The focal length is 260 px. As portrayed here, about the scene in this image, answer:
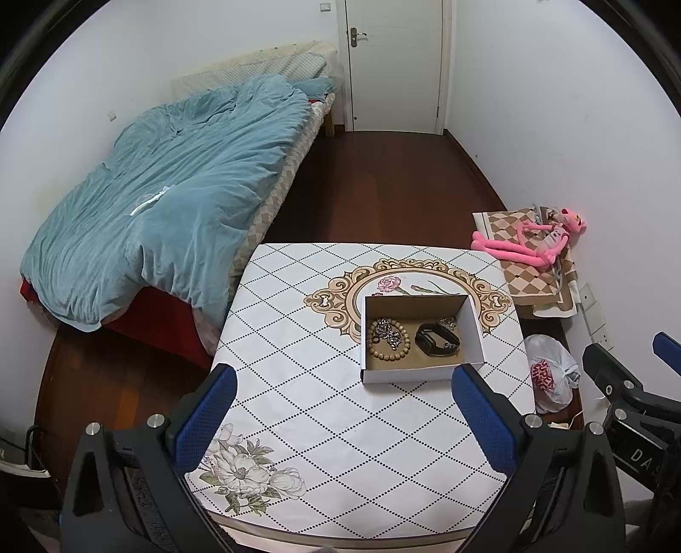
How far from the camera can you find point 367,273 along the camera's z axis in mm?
527

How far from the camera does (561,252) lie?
2.458 ft

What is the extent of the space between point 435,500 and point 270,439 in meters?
0.266

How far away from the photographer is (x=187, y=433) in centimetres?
6.5

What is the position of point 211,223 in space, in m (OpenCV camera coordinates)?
(-0.262, -0.132, 0.462)

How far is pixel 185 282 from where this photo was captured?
16.95 inches

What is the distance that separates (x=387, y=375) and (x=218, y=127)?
132.4cm

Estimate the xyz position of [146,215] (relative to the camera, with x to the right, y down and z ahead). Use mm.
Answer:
(-412, -154, 418)

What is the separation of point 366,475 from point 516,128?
155.8 cm

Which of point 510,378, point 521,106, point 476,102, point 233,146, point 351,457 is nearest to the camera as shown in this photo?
point 351,457

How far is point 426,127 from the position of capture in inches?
81.25

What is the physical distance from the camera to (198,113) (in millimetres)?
1320

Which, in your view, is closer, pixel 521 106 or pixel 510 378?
pixel 510 378

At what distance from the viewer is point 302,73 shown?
1555 mm

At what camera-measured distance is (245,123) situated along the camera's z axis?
886mm

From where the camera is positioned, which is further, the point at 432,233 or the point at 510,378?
the point at 432,233

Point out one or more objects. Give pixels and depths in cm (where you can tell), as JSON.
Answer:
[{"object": "blue duvet", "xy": [161, 203], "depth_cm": 44.0}, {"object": "small open cardboard box", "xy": [409, 373], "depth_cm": 34.5}, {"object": "patterned table", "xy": [322, 424], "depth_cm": 35.6}, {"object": "closed door", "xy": [395, 64]}, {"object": "pink plush toy", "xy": [536, 243], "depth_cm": 84.7}, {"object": "wooden bead bracelet", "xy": [373, 347]}]

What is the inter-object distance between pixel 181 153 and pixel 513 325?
1214 mm
